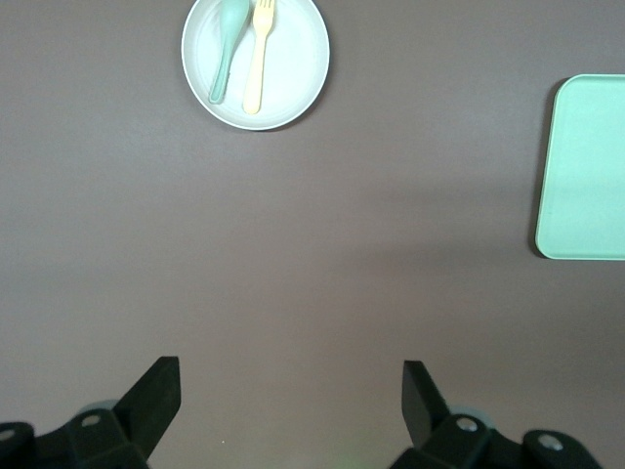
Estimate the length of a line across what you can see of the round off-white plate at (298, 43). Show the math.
Real size ≈ 19.8 cm
Edges: (183, 65), (328, 65)
Size in the image = 328 − 183 = 145 px
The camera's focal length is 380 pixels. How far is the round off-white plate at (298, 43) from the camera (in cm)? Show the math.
Depth = focal length × real size ÷ size in the image = 380 × 19.8 ÷ 145 = 51.9 cm
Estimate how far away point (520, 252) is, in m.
0.58
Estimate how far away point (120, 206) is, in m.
0.57
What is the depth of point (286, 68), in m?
0.53
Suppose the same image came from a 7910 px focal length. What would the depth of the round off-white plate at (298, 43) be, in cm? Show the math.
Depth = focal length × real size ÷ size in the image = 7910 × 19.8 ÷ 145 = 1080.1 cm
